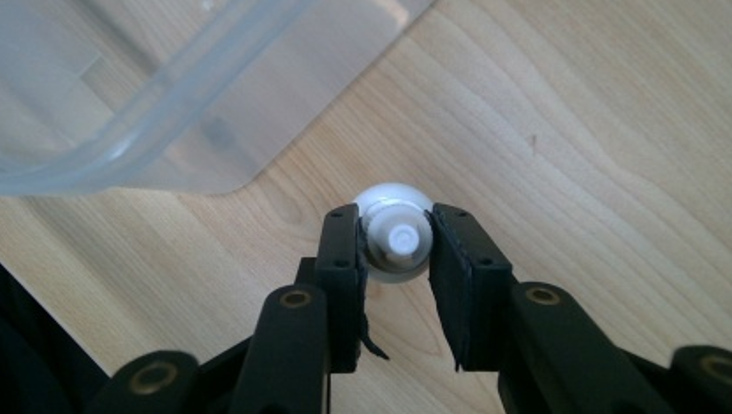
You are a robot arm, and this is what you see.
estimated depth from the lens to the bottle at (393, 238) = 9.5 cm
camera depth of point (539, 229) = 17.8 cm
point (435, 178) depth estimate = 17.8 cm
